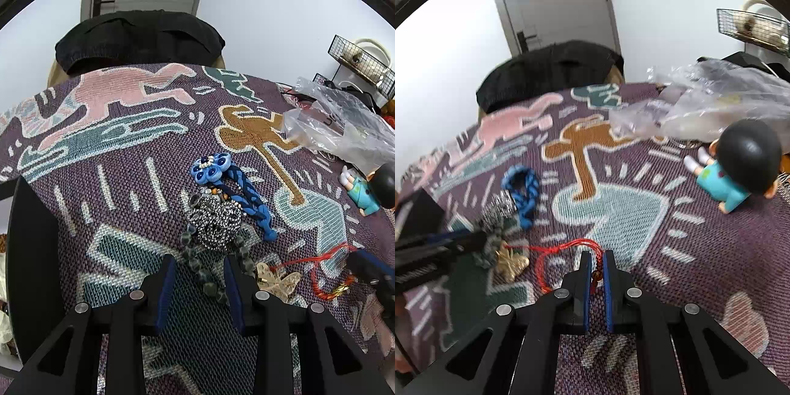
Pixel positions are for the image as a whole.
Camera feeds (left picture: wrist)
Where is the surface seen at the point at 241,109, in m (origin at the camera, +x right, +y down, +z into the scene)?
(0.070, -0.144, 0.275)

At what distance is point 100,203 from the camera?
0.14 meters

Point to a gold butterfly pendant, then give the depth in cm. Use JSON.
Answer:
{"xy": [275, 278], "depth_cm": 12.6}

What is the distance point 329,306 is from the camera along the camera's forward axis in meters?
0.12

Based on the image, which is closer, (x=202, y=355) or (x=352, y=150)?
(x=202, y=355)

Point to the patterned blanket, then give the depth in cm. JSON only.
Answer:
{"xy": [124, 195], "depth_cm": 15.0}

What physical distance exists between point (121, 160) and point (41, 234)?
0.10 m

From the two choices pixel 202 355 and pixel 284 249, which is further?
pixel 284 249

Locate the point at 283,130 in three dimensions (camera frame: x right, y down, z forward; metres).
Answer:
(0.132, -0.106, 0.255)

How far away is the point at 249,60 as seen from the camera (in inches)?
33.23

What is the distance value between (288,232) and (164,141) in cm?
15.6

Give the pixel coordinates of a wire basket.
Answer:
(364,65)

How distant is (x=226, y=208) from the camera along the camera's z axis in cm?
14.8

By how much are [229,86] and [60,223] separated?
354mm

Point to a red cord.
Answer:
(323, 257)

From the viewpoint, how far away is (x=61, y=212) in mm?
129

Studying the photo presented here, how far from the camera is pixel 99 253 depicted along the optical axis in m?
0.12

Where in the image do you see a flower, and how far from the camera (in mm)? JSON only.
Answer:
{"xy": [227, 185], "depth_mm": 171}

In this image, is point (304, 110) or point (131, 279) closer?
point (131, 279)

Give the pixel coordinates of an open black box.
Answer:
[30, 258]

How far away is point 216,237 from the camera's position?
0.439 feet

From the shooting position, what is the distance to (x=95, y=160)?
0.547 ft

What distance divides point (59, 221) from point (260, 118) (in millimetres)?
297
